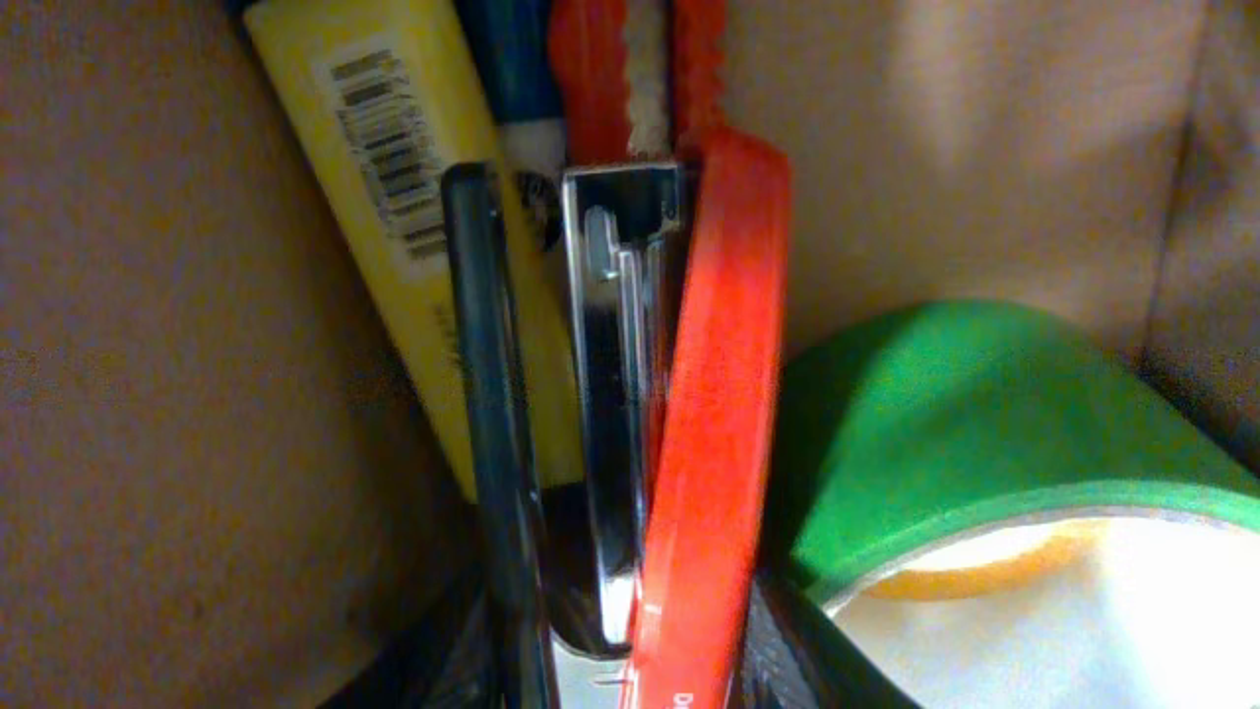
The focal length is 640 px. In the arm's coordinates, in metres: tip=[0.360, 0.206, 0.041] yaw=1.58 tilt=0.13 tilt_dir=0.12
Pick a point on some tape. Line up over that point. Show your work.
Tape: at (969, 430)
Where the gripper would land: (622, 586)
Gap right in the picture ≈ 0.048 m
Gap up in the picture ≈ 0.023 m
Picture right, in the arm's axes = (cos(yaw), sin(yaw)) = (cos(1.58), sin(1.58)) = (-0.009, 1.000)
Picture up, in the arm's axes = (-sin(yaw), cos(yaw)) = (-1.000, -0.009)
Move = gap right × picture right + gap up × picture up = 0.048 × (-0.009, 1.000) + 0.023 × (-1.000, -0.009) = (-0.023, 0.048) m
Goal = tip + move = (0.360, 0.206) + (-0.023, 0.048) = (0.337, 0.254) m
Length of the move = √((-0.023)² + 0.048²) = 0.053 m
Lined up to begin with (within 0.02 m)? 0.053 ≥ 0.02, so no
